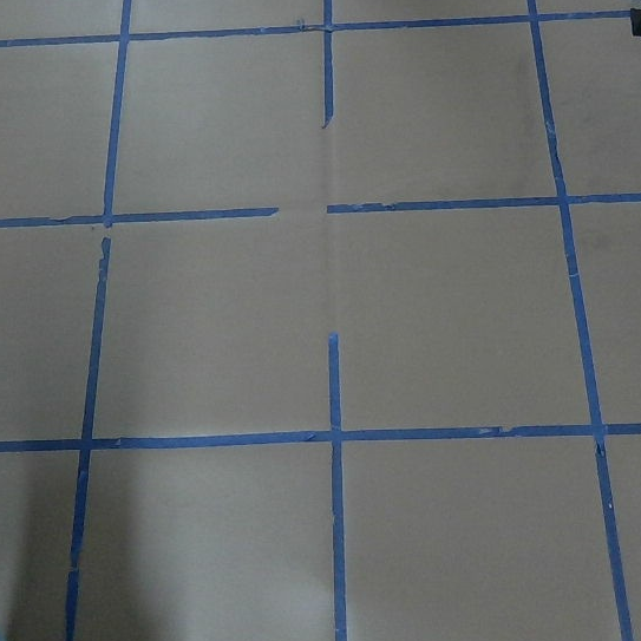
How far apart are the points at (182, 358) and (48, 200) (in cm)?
24.1
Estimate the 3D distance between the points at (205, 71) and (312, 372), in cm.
38.1
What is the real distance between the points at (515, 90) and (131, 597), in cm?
65.5
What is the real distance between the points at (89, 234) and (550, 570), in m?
0.563
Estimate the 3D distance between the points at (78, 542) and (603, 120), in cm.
69.0
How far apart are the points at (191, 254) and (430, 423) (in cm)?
29.9
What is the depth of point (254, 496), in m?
0.767
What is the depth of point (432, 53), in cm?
95.5
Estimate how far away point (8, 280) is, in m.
0.869
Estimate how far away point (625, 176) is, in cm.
88.0
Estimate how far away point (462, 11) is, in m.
0.981
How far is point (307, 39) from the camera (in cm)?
98.0
